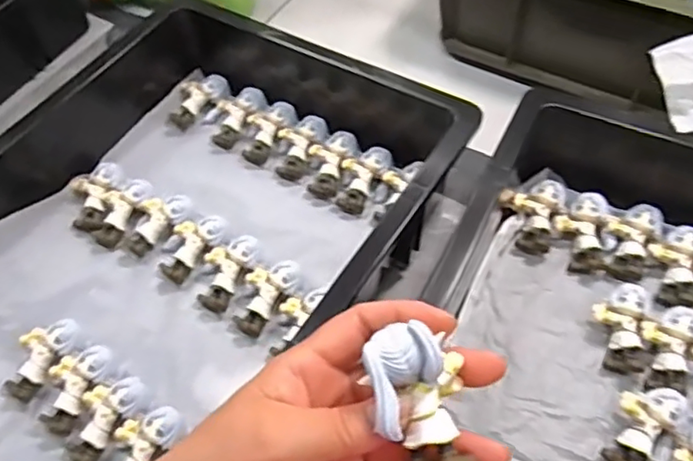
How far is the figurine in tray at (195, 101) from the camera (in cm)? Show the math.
Endpoints: (170, 122), (225, 78)
Physical span: about 6.8 cm
Span in the image = sqrt((225 - 170)^2 + (122 - 78)^2) = 70 px
Focal length: about 600 px
Depth = focal length * physical span / span in the image = 600 * 6.8 / 70 = 58.3 cm
